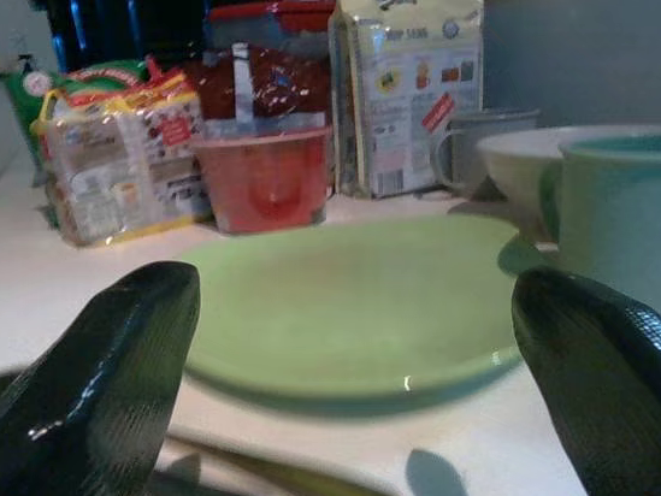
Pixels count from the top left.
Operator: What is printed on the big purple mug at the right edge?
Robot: The mug there is teal, not purple.
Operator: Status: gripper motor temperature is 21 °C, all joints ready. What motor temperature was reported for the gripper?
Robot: The reported gripper motor temperature is 21 °C.
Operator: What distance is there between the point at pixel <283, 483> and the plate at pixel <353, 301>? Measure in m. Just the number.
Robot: 0.135
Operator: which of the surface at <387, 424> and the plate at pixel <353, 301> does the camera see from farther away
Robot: plate at pixel <353, 301>
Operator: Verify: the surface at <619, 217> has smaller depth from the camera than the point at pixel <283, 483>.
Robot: no
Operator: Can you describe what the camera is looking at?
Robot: A light green plate sits on a white surface between two dark gripper fingers. Behind it are packaged goods and a reddish container, with cups and a pale bowl off to the right. Some thin, blurry items lie in the foreground.
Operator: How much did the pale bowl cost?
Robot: The photo can't tell me its price.
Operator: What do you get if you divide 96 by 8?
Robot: Dividing 96 by 8 gives 12.
